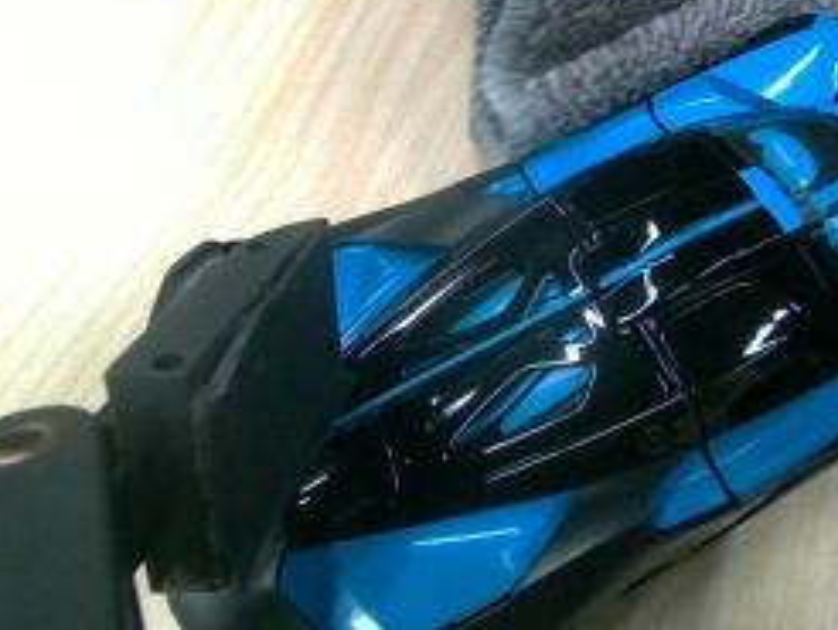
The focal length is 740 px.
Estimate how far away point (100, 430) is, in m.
0.062
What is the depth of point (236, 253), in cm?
8.3
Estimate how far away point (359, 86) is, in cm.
16.5
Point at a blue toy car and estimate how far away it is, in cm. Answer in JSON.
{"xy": [601, 315], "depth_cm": 8.9}
